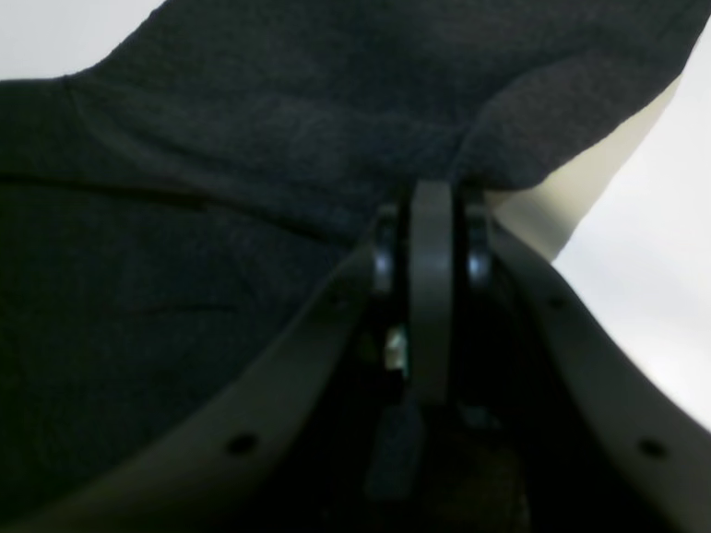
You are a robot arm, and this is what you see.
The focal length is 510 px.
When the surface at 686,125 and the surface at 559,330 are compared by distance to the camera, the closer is the surface at 559,330.
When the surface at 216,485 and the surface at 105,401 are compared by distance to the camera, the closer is the surface at 216,485.
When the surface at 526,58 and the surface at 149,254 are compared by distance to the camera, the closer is the surface at 526,58.
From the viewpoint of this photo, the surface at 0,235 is 7.5 inches away.
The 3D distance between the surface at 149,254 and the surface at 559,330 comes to 5.5 inches.
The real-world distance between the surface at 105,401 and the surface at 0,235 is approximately 2.7 inches.
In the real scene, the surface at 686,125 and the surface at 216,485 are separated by 7.3 inches, point to point.
